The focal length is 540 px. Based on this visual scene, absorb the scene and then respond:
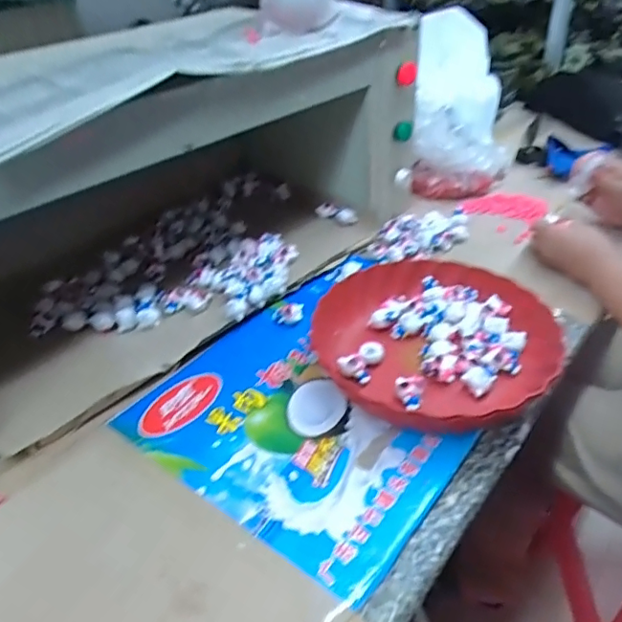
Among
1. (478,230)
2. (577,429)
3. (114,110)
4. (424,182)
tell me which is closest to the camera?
(114,110)

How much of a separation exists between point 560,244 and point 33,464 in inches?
25.08

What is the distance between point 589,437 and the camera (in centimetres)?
68.2

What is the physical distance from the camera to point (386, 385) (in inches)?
21.78

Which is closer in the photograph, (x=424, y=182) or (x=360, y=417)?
(x=360, y=417)

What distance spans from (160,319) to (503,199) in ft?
1.881

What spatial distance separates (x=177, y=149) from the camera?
0.532 m

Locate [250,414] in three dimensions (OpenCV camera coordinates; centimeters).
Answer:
(-6.0, 10.3, 53.2)

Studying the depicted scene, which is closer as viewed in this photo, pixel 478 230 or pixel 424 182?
pixel 478 230

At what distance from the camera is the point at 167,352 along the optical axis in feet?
1.937

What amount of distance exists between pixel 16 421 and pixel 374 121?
55.5cm

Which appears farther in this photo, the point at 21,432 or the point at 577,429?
the point at 577,429

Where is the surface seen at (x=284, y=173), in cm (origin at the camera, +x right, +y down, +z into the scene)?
(-4.6, -23.8, 93.0)

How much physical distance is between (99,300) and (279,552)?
0.370m

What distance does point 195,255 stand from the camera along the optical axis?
720 millimetres

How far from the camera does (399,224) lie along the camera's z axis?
786mm

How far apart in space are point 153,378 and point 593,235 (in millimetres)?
551

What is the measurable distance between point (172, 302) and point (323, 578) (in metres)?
0.361

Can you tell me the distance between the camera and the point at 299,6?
628 millimetres

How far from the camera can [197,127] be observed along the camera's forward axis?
1.741ft

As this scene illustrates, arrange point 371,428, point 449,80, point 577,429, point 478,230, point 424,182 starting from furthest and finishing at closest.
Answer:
point 449,80, point 424,182, point 478,230, point 577,429, point 371,428

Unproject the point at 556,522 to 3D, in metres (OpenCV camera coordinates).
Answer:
(0.464, 0.399, 1.015)

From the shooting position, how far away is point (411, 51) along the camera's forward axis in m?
0.706
